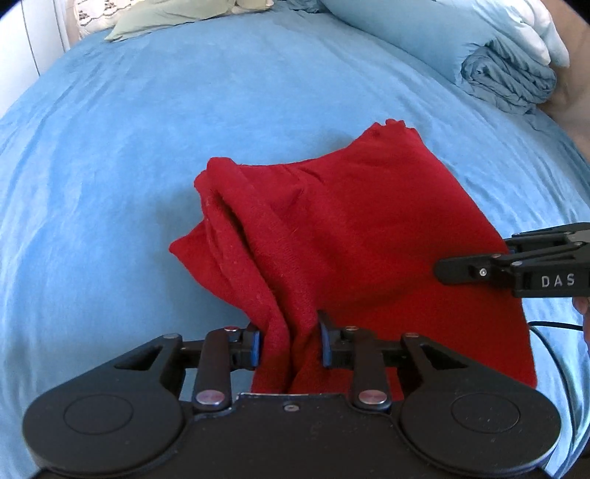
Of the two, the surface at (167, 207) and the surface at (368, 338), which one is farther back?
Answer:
surface at (167, 207)
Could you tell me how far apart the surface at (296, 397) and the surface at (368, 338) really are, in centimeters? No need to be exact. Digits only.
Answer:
4
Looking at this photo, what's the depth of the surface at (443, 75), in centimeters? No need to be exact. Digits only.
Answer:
44
